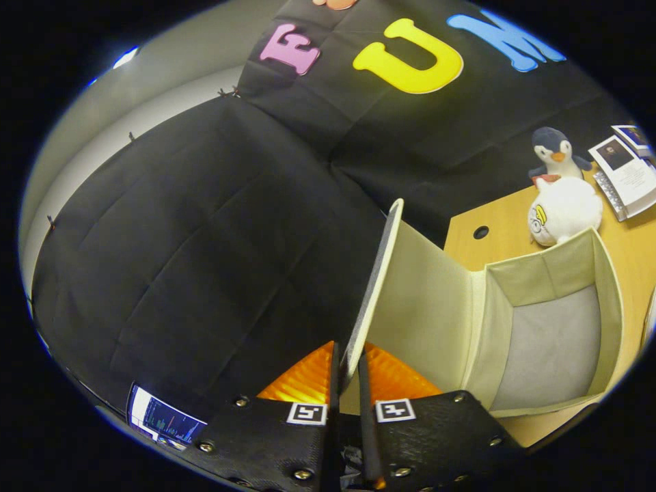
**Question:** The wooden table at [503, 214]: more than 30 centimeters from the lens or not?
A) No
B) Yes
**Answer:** B) Yes

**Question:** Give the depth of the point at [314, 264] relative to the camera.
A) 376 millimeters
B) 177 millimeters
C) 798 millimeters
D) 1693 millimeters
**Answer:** C) 798 millimeters

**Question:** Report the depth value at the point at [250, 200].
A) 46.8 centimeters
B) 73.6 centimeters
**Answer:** B) 73.6 centimeters

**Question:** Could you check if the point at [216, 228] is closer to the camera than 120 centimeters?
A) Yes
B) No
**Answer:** A) Yes

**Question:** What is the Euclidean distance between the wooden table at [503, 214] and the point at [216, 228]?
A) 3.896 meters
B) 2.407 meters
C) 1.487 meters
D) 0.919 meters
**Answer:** D) 0.919 meters

